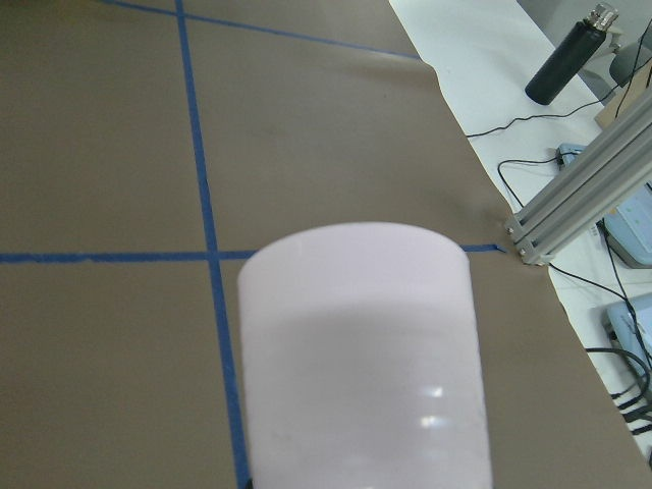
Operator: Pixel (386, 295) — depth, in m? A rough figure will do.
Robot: ~0.11 meters
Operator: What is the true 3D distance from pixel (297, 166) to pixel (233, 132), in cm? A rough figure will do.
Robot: ~8 centimeters
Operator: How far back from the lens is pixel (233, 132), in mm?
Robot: ~538 millimeters
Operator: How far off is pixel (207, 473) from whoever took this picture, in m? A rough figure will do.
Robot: ~0.33 meters
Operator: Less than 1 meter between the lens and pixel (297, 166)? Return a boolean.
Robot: True
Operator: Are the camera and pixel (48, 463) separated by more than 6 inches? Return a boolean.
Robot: True
